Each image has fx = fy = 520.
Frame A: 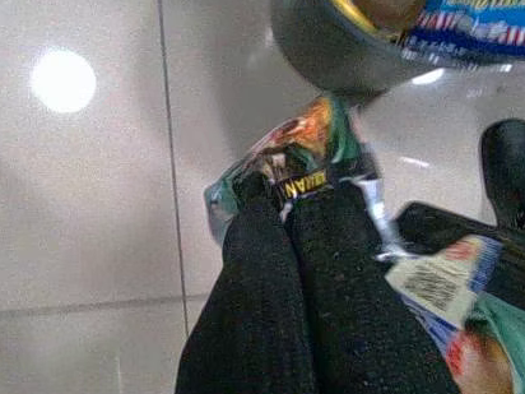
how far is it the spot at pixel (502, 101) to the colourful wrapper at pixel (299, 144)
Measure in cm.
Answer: About 62.1 centimetres, straight-line.
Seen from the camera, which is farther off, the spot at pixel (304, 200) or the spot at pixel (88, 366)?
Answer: Probably the spot at pixel (88, 366).
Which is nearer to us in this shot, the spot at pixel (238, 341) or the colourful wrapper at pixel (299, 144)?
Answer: The spot at pixel (238, 341).
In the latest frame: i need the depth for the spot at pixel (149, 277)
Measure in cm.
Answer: The depth is 62.9 centimetres.
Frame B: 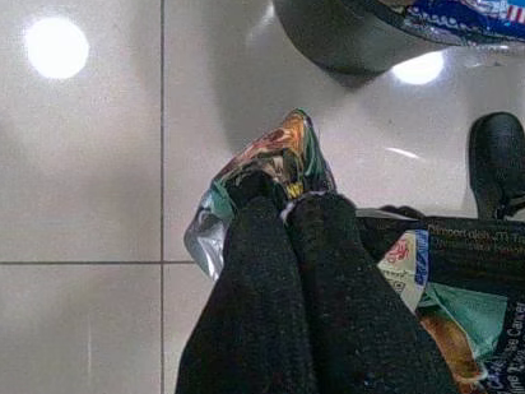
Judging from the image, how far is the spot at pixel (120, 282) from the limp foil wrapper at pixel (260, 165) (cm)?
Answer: roughly 55.4 centimetres
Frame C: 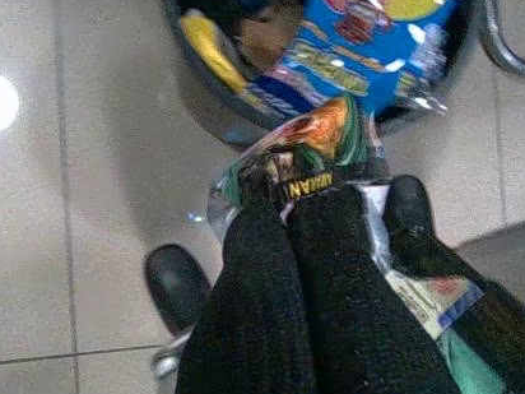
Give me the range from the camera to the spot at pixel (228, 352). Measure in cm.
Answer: Maybe 6.1 centimetres.
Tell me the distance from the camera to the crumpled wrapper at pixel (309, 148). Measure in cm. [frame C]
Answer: About 10.9 centimetres.
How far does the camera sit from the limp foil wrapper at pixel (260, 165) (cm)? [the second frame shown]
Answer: Roughly 10.8 centimetres from the viewpoint.
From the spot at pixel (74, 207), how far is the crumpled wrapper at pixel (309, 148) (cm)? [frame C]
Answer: My estimate is 54.1 centimetres.
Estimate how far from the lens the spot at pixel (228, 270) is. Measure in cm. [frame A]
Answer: Roughly 7.4 centimetres.
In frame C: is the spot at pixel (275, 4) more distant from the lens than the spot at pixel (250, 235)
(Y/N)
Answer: Y
